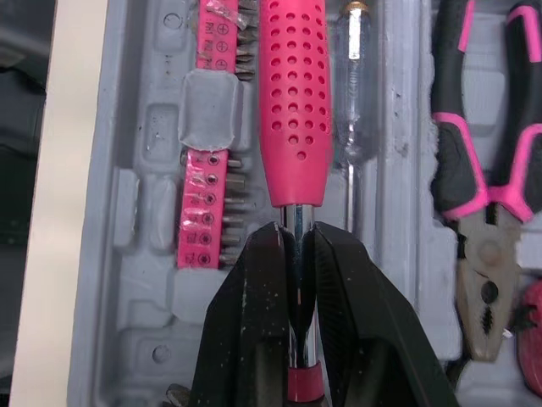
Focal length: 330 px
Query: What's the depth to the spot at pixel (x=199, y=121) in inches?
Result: 5.0 inches
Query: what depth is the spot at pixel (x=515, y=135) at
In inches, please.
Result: 5.5 inches
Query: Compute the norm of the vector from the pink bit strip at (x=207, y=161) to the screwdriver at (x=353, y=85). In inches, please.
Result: 2.7 inches
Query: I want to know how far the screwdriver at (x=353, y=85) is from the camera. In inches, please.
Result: 5.5 inches
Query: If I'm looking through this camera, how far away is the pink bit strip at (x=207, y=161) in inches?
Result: 5.0 inches
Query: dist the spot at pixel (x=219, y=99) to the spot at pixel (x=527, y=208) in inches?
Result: 5.1 inches
